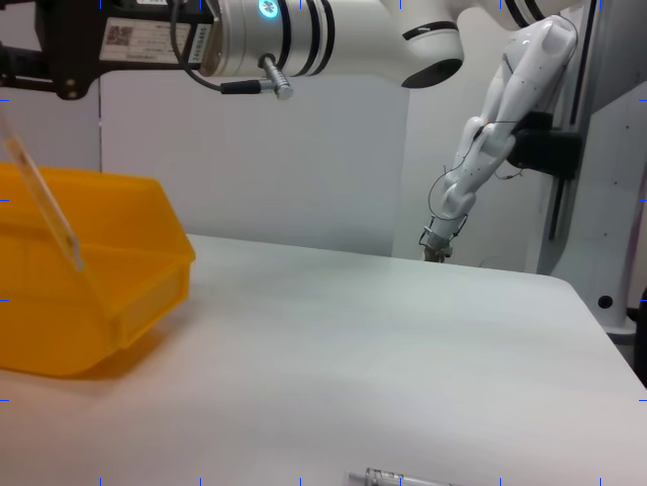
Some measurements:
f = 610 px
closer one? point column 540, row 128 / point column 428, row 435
Point column 428, row 435.
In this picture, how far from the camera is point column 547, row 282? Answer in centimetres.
72 cm.
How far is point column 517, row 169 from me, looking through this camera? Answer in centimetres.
230 cm.
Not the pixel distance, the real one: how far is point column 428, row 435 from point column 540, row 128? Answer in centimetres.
164 cm.
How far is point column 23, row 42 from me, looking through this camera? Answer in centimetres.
65 cm.
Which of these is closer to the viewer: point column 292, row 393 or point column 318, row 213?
Point column 292, row 393.
